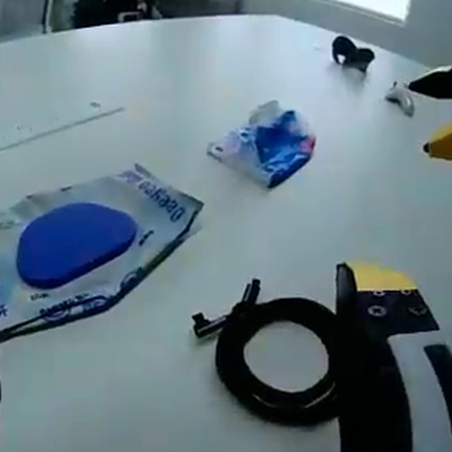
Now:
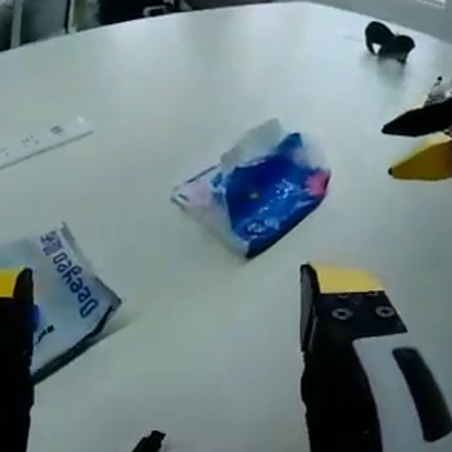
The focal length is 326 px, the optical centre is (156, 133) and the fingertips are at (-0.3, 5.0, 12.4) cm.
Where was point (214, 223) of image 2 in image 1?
[244, 165]
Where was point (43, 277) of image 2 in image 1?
[133, 200]
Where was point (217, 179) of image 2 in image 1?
[246, 132]
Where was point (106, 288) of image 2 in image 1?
[192, 198]
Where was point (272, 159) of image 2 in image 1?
[277, 126]
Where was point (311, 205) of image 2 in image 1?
[304, 158]
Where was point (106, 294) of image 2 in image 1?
[192, 202]
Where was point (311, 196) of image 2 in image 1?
[304, 152]
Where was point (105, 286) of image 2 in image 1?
[190, 197]
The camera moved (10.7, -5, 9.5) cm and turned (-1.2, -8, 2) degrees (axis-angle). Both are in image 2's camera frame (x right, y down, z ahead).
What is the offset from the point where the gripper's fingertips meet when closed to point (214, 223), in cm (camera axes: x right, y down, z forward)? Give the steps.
In image 1: (244, 165)
Lens distortion: small
Without the rotation = (244, 165) rotated by (1.2, 8, -2) degrees = (296, 155)
Parallax in x = 296 - 214 = 82 px
Pixels from centre = 296 - 156 = 140 px
Depth = (focal length · move right - pixels from centre · move ahead) / parallax = (326 · 10.7 - 140 · 9.5) / 82 = (3488.2 - 1330) / 82 = 2158.2 / 82 = 26.3 cm
Right of the camera ≈ 4.9 cm
Down from the camera ≈ 7.6 cm
Offset = (right, down, depth) - fingertips = (4.9, 7.6, 26.3) - (-0.3, 5.0, 12.4) = (5.2, 2.6, 13.9) cm
Between the fingers? no
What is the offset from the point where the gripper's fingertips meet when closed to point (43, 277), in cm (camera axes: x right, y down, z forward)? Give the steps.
In image 1: (133, 200)
Lens distortion: too large to triangulate
Depth by eye ≈ 21.9 cm
Right of the camera ≈ -8.5 cm
Down from the camera ≈ 10.9 cm
Offset = (right, down, depth) - fingertips = (-8.5, 10.9, 21.9) - (-0.3, 5.0, 12.4) = (-8.2, 5.9, 9.5) cm
Between the fingers? no
